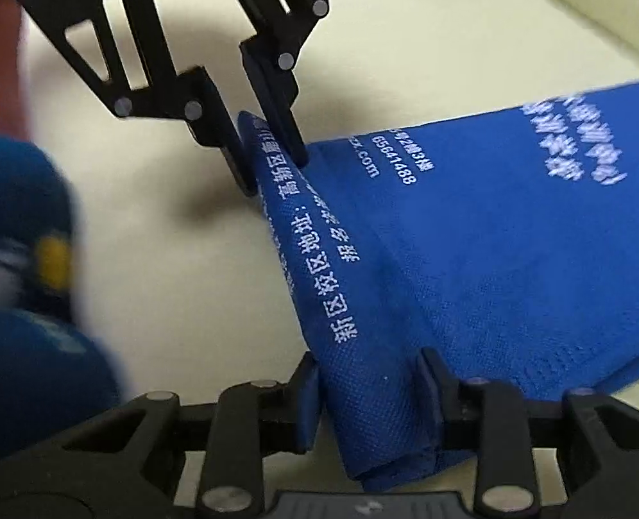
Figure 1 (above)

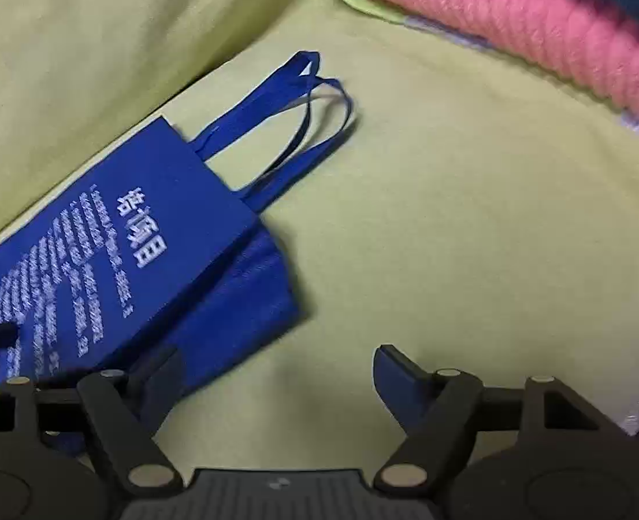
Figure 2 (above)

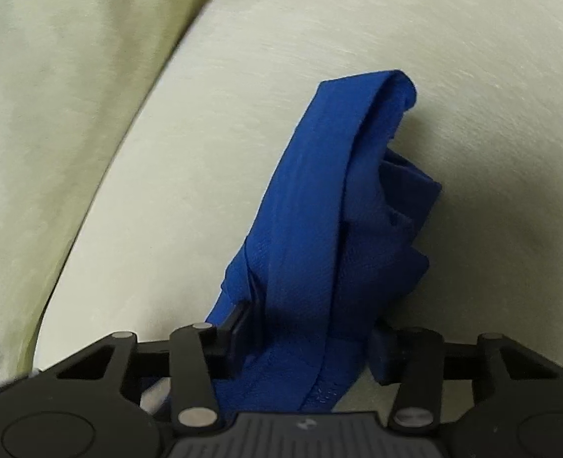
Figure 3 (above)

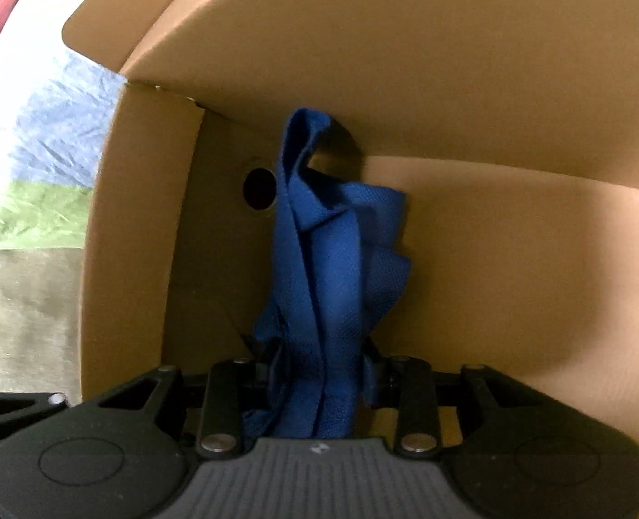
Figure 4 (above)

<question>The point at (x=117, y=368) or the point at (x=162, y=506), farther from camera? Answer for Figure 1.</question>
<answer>Of the point at (x=117, y=368) and the point at (x=162, y=506), the one sitting further away is the point at (x=117, y=368).</answer>
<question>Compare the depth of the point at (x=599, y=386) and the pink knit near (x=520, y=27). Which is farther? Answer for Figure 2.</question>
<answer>When the point at (x=599, y=386) and the pink knit near (x=520, y=27) are compared by camera distance, the farther is the pink knit near (x=520, y=27).</answer>
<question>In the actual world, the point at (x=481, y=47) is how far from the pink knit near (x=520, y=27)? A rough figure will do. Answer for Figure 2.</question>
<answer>The estimated distance from the pink knit near (x=520, y=27) to the point at (x=481, y=47) is 82 millimetres.</answer>
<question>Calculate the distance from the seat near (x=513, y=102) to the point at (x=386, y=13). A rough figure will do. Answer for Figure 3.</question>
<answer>As the crow flies, the seat near (x=513, y=102) to the point at (x=386, y=13) is 134 millimetres.</answer>
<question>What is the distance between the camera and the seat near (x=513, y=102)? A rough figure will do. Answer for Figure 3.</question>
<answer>The camera is separated from the seat near (x=513, y=102) by 167 millimetres.</answer>
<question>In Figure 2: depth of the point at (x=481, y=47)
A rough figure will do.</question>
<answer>The image puts the point at (x=481, y=47) at a depth of 355 millimetres.</answer>
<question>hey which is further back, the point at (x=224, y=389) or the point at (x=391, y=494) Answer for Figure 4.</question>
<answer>Ranking the point at (x=224, y=389) and the point at (x=391, y=494) by depth, the farther comes out as the point at (x=224, y=389).</answer>
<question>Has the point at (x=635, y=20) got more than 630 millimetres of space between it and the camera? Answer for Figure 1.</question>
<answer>No.</answer>
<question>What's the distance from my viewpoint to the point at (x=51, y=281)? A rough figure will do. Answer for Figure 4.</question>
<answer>The camera is separated from the point at (x=51, y=281) by 218 millimetres.</answer>
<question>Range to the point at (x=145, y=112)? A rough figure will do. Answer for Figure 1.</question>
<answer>The point at (x=145, y=112) is at a depth of 172 millimetres.</answer>
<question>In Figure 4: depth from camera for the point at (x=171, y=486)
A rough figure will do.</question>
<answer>In camera coordinates, the point at (x=171, y=486) has a depth of 42 millimetres.</answer>
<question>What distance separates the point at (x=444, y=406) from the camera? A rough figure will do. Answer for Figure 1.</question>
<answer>The depth of the point at (x=444, y=406) is 99 millimetres.</answer>
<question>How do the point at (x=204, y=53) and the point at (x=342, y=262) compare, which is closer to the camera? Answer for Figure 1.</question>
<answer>Measured from the camera, the closer of the point at (x=204, y=53) and the point at (x=342, y=262) is the point at (x=342, y=262).</answer>
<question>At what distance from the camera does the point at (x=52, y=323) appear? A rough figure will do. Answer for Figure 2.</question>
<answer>Seen from the camera, the point at (x=52, y=323) lies at a depth of 290 millimetres.</answer>
